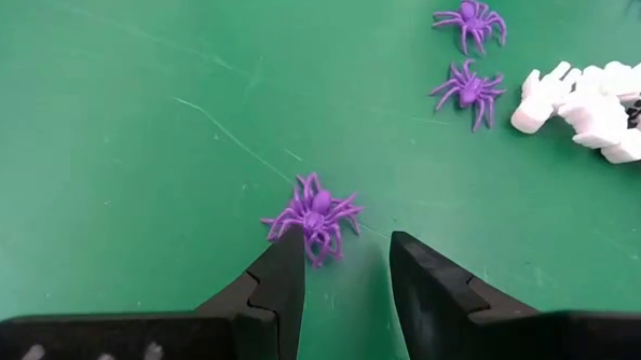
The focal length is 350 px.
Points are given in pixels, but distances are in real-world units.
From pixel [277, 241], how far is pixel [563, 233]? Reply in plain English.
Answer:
From pixel [277, 241] to pixel [563, 233] it is 4.1in.
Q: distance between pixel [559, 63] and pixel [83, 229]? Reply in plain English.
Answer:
Going straight from pixel [559, 63] to pixel [83, 229] covers 8.2in.
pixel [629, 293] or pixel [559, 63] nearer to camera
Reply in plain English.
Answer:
Between pixel [629, 293] and pixel [559, 63], the lens is nearest to pixel [629, 293].
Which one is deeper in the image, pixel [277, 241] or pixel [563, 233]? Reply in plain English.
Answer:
Of pixel [563, 233] and pixel [277, 241], the one with the larger depth is pixel [563, 233].
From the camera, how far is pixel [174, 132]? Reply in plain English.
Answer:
Pixel [174, 132] lies at roughly 5.5in from the camera.
